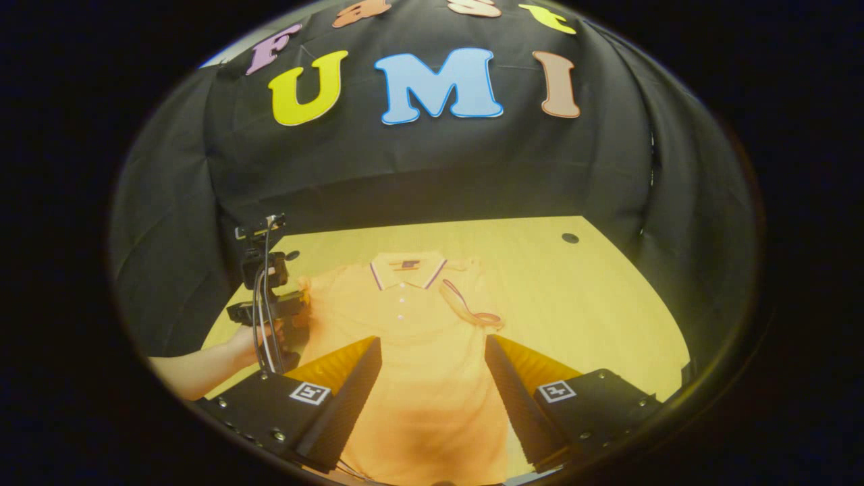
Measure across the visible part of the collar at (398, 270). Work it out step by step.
Actual size ≈ 15.5 cm
Opposite edges: (372, 272), (441, 269)
Apparent size = √((441 - 372)² + (272 - 269)²) = 69 px
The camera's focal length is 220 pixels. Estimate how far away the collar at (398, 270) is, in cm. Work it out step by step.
Depth = focal length × actual size / apparent size = 220 × 15.5 / 69 = 49.4 cm
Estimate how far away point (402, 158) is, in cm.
57.5
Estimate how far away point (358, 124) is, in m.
0.51
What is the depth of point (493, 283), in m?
0.42
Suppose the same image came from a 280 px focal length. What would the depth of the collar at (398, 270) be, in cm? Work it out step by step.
Depth = focal length × actual size / apparent size = 280 × 15.5 / 69 = 62.9 cm
